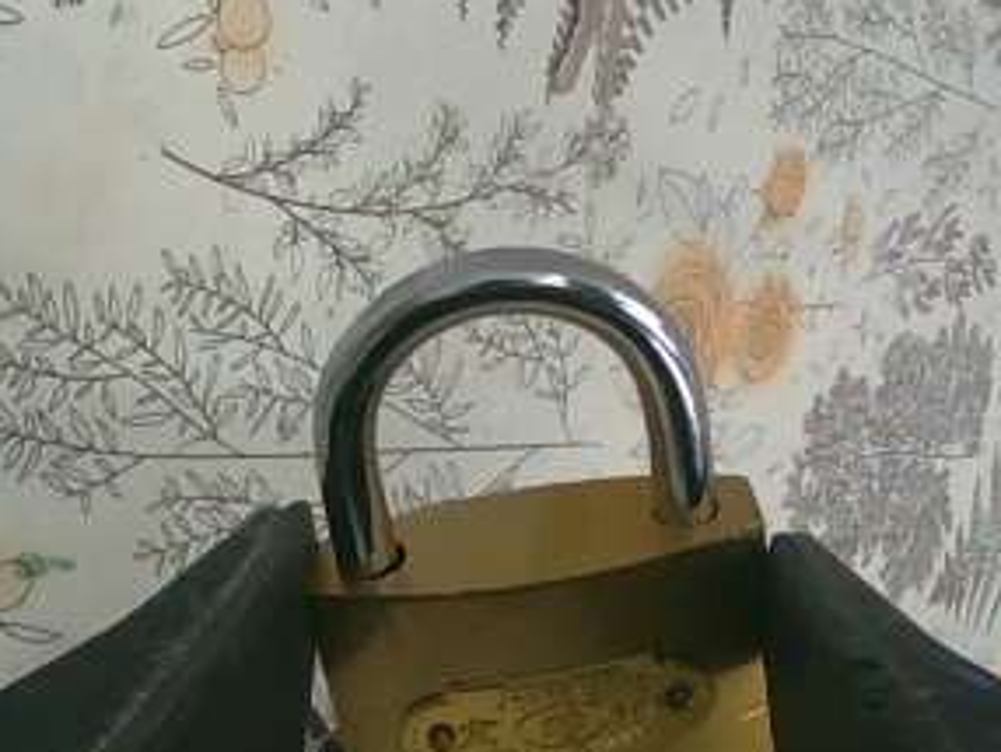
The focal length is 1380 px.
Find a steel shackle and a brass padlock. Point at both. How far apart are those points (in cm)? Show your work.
Steel shackle: pixel (491, 281), depth ≈ 12.4 cm
Brass padlock: pixel (547, 648), depth ≈ 13.9 cm
Difference across the image ≈ 3.6 cm
Depth difference = 13.9 − 12.4 = 1.5 cm
Total distance = √(difference across the image² + depth difference²) = √(3.6² + 1.5²) = 3.9 cm
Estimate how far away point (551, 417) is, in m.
0.30
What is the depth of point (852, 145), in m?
0.39
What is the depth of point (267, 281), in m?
0.23
